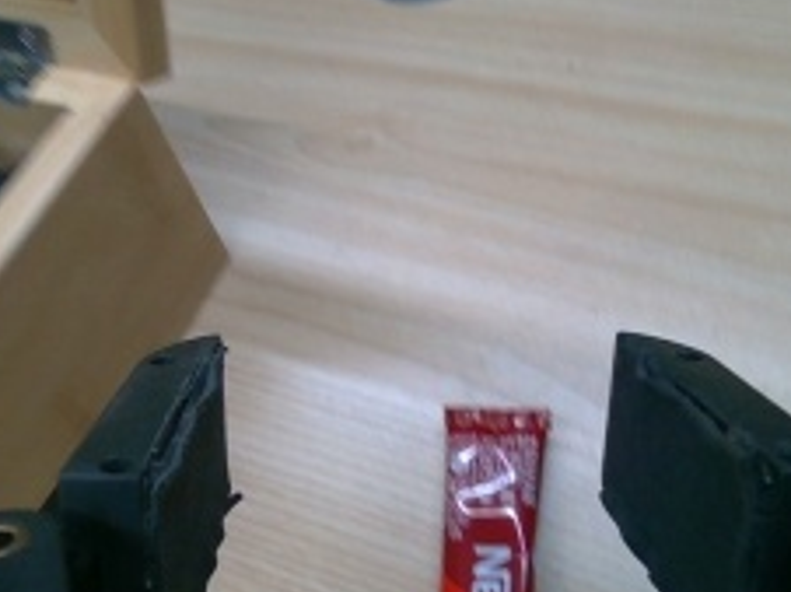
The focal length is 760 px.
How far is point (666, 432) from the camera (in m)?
0.086
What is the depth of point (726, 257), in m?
0.215
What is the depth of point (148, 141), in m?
0.198
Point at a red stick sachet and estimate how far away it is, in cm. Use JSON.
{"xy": [495, 436], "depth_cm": 19.2}
